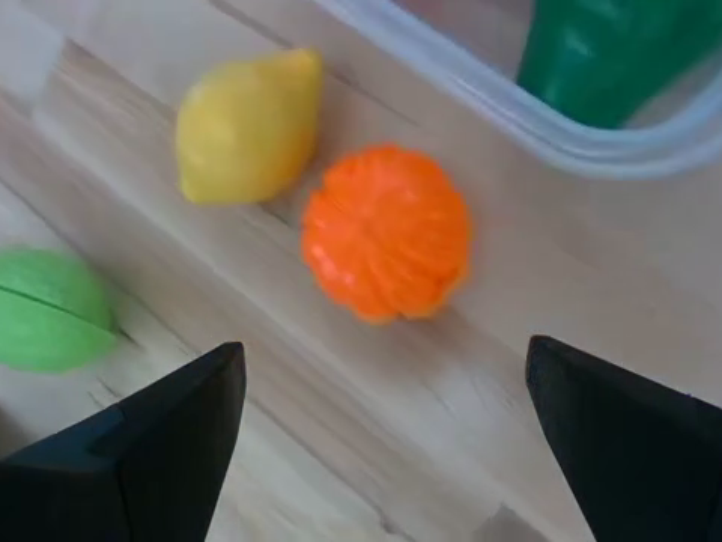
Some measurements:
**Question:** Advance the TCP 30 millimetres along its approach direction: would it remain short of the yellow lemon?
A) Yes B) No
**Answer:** A)

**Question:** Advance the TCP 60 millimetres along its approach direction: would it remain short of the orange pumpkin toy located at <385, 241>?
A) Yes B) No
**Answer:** B)

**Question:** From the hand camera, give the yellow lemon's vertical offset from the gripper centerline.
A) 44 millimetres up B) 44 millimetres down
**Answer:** A)

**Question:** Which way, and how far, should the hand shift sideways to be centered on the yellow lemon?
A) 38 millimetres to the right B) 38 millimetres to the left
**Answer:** B)

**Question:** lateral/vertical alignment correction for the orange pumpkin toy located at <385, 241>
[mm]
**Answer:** 3 millimetres to the right, then 18 millimetres up.

